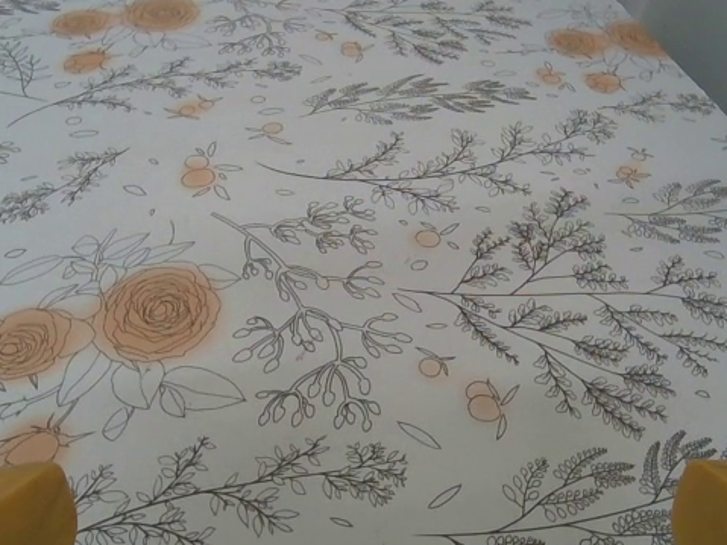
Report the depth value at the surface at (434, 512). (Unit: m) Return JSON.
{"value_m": 0.156}
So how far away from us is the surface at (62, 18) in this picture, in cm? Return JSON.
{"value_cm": 31.6}
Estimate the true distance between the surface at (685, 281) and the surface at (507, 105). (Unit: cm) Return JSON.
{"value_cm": 11.7}
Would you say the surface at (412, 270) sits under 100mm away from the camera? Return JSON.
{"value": false}
